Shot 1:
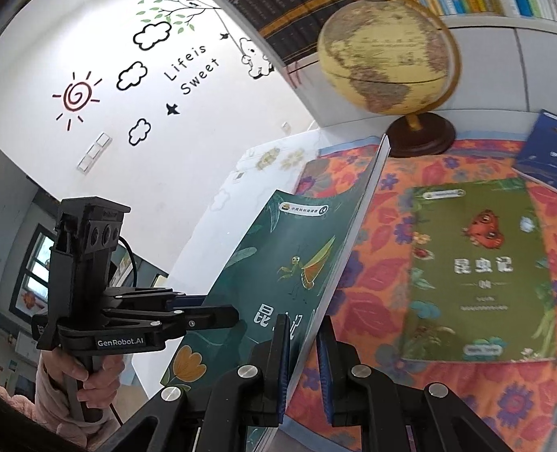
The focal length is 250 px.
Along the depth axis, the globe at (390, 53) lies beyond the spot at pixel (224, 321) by 3 cm.
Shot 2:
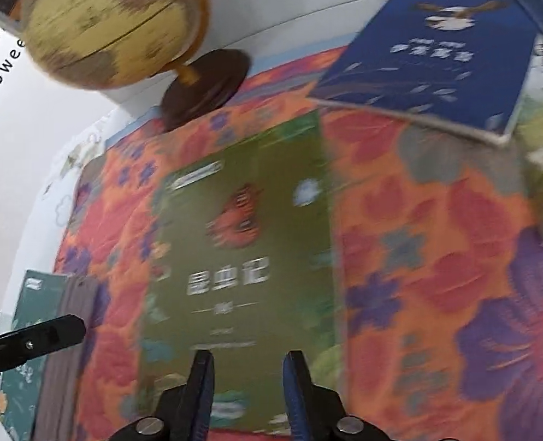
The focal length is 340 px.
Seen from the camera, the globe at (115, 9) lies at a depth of 22 cm.
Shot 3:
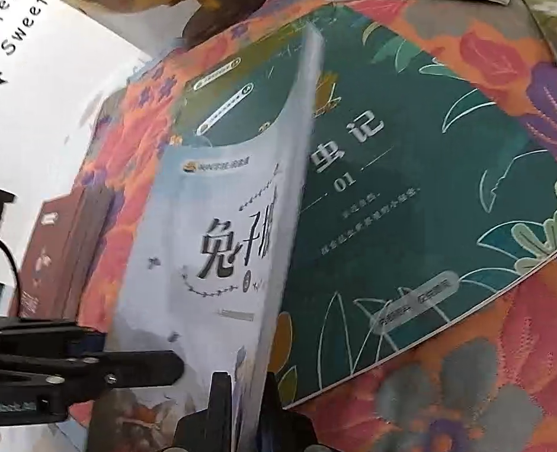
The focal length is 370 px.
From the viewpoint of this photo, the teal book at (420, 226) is 14 cm away.
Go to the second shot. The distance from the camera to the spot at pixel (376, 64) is 25 cm.
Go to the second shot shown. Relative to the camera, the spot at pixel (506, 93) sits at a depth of 17 cm.
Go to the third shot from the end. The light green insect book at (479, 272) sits 19 cm from the camera.
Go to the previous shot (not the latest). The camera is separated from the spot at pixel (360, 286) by 18 cm.
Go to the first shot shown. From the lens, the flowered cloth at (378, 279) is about 27 cm away.
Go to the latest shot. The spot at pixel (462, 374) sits 11 cm from the camera.
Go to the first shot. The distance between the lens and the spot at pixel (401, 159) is 35 cm.
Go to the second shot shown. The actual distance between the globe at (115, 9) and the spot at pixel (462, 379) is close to 35 cm.
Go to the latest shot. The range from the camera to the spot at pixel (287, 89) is 23 cm.
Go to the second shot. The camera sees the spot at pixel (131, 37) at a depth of 25 cm.
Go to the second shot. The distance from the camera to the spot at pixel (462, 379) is 13 cm.
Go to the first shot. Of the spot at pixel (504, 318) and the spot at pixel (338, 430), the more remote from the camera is the spot at pixel (338, 430).
